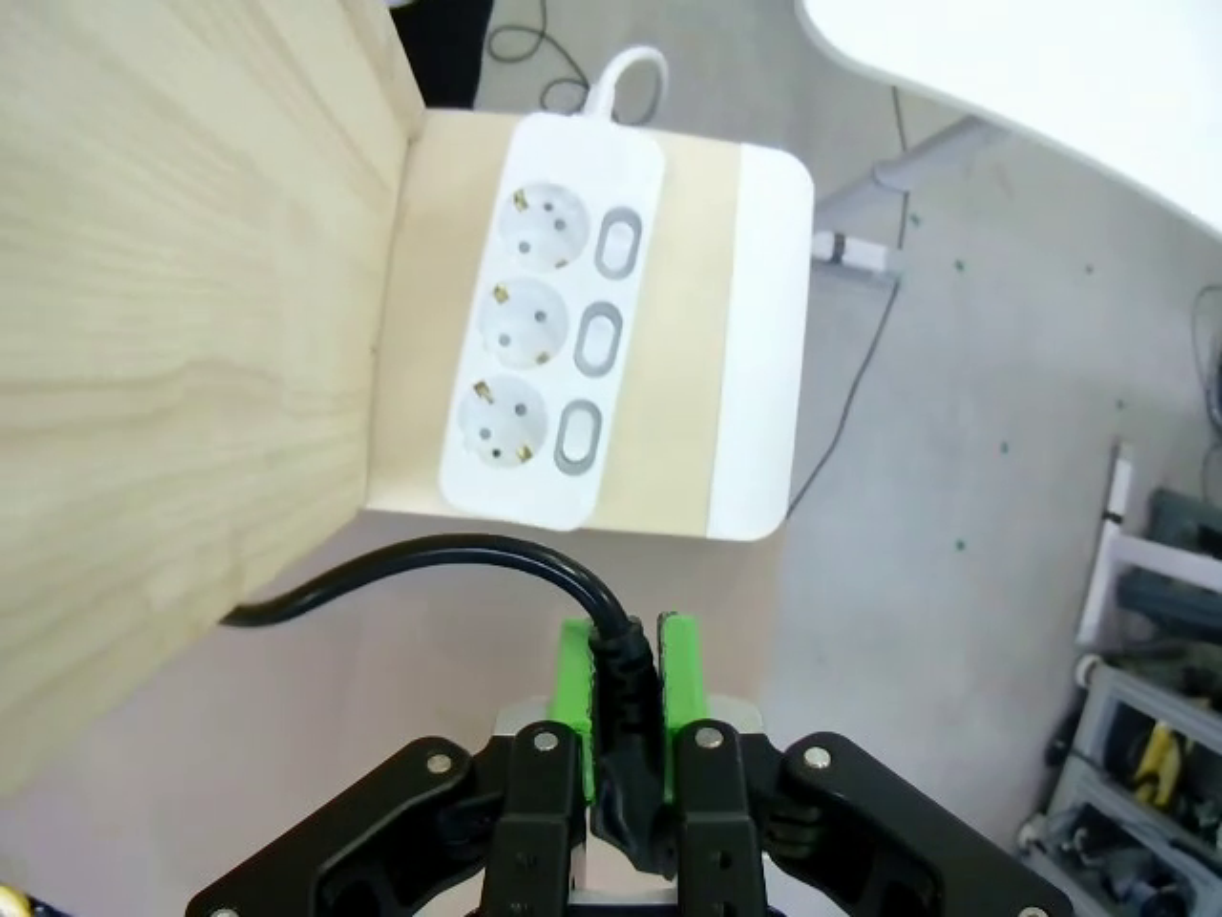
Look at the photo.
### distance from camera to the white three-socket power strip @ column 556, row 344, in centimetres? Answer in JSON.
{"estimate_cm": 28.8}

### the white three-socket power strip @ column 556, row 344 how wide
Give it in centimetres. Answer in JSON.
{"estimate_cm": 6.9}

